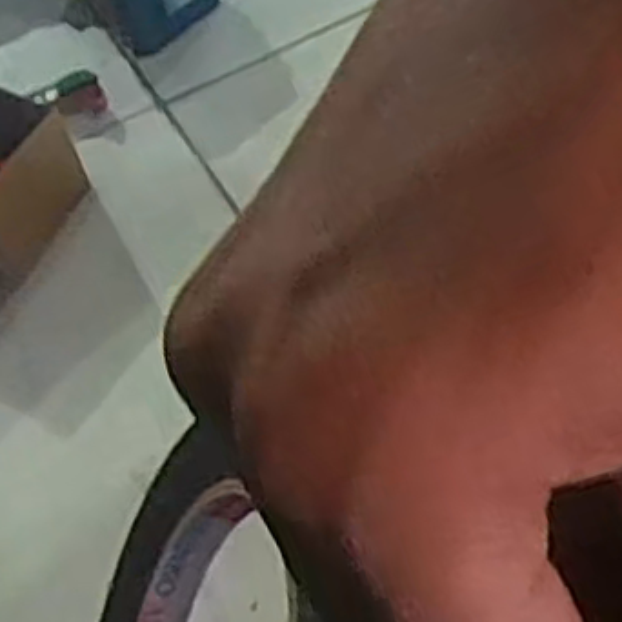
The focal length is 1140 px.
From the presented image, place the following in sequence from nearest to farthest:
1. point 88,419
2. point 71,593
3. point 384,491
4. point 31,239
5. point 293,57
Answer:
point 384,491
point 71,593
point 88,419
point 31,239
point 293,57

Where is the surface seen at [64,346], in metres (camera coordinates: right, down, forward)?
(-0.150, 0.021, 0.696)

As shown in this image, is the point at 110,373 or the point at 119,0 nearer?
the point at 110,373

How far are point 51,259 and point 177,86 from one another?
0.166 metres

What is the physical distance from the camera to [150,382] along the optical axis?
2.211ft

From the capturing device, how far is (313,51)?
0.826 metres

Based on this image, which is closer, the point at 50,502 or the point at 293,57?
the point at 50,502

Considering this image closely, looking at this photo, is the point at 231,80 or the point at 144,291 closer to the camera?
the point at 144,291

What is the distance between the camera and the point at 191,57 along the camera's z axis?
0.826 metres

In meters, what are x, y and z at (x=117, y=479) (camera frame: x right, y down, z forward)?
(-0.107, 0.093, 0.632)

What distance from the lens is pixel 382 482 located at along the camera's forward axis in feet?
0.345

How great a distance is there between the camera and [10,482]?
0.629 metres

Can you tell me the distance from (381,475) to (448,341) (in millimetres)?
14

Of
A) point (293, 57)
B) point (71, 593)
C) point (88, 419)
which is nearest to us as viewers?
point (71, 593)

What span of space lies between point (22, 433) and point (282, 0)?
0.730 meters

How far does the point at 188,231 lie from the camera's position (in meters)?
0.761

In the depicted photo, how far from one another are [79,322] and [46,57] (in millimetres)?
245

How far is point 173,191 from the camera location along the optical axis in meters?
0.762

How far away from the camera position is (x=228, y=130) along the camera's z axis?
33.05 inches

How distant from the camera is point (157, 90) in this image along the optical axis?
805 millimetres

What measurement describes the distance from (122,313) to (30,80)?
0.237 metres

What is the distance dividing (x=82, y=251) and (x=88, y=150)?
7.0 centimetres

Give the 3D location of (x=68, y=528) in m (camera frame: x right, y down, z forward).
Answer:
(-0.130, 0.116, 0.617)
